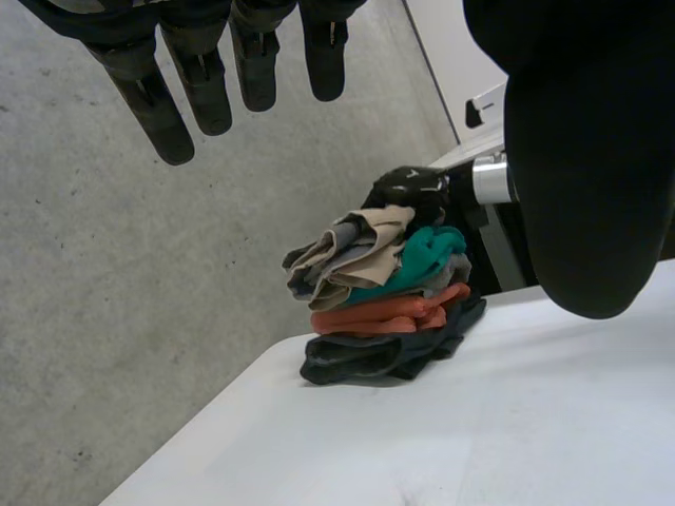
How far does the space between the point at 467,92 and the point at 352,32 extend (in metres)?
0.944

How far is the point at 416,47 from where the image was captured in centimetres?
241.6

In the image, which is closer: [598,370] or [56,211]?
[598,370]

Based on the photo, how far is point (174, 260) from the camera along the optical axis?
0.810 meters

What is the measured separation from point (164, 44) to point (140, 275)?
53.5 centimetres

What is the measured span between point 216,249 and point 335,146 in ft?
2.203

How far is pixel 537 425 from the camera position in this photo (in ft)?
1.233

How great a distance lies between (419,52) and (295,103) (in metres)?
1.520

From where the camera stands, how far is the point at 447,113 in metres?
2.500

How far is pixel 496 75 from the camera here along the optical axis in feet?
7.551

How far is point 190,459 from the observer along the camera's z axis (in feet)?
1.988

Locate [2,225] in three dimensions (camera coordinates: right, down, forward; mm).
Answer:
(-490, -46, 598)

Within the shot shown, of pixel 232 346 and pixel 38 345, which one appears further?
pixel 232 346

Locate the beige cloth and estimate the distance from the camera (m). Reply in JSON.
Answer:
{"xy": [353, 248], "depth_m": 0.517}

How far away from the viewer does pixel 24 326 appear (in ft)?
1.929

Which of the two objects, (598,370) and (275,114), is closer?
(598,370)

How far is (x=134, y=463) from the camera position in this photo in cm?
65.7

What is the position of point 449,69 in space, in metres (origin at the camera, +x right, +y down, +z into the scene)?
(0.643, -1.086, 2.381)
